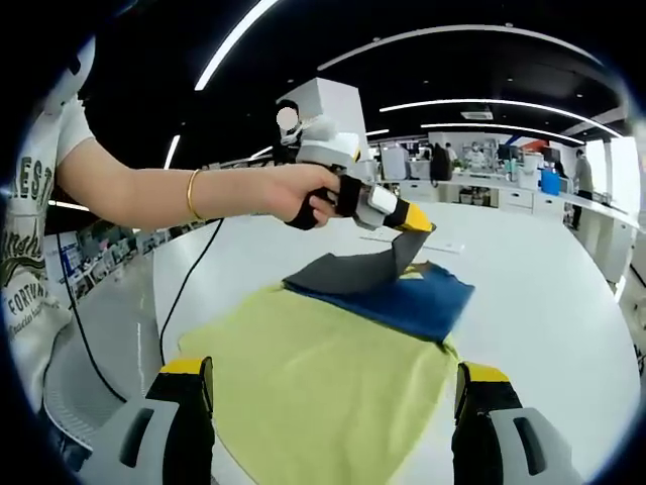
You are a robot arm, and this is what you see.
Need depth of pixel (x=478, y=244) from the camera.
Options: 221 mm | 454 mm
454 mm
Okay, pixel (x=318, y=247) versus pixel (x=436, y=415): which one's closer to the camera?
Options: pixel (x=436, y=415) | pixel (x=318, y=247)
pixel (x=436, y=415)
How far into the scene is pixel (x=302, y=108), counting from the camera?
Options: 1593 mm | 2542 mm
2542 mm
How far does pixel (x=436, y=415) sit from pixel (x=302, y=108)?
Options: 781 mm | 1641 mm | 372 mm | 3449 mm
3449 mm
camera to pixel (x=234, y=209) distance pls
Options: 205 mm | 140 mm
205 mm
